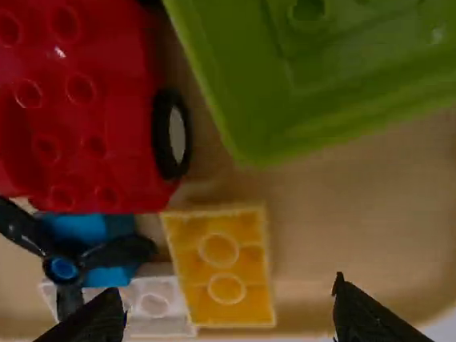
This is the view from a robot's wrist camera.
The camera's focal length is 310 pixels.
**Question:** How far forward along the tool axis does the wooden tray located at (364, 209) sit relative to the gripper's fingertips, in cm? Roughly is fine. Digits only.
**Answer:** 3

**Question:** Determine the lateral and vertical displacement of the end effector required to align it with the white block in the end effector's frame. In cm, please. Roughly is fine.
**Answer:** 3 left, 3 down

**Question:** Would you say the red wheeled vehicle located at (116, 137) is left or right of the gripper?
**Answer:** left

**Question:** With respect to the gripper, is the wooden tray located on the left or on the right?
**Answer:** right

